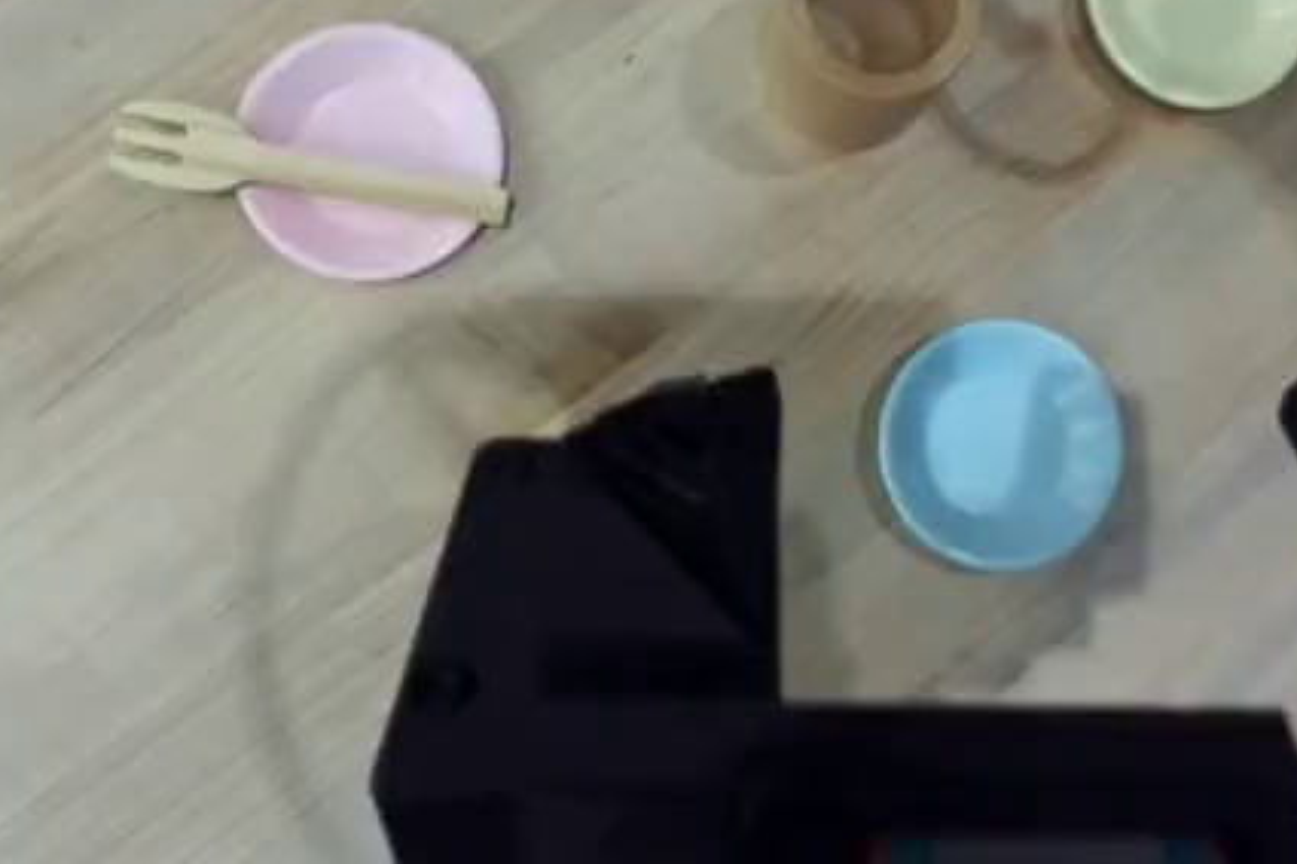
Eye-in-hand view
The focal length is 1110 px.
How wide must the gripper open to fit around the blue plate at (1005, 438)? [inches] Digits only.
3.2

Say how far the wooden table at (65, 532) is from the blue plate at (1005, 438). [inches] Digits only.
11.2

How far is the wooden fork at (309, 169) to the pink plate at (370, 145)? [inches] Digits only.
0.8

